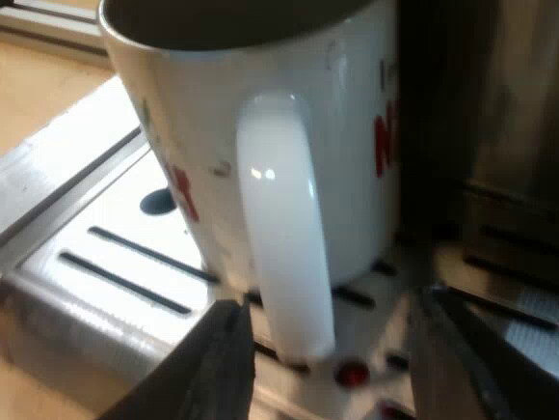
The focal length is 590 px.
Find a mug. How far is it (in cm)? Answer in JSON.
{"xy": [257, 70], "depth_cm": 14.3}
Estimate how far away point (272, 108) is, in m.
0.144
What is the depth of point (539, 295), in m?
0.197
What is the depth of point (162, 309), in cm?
21.2
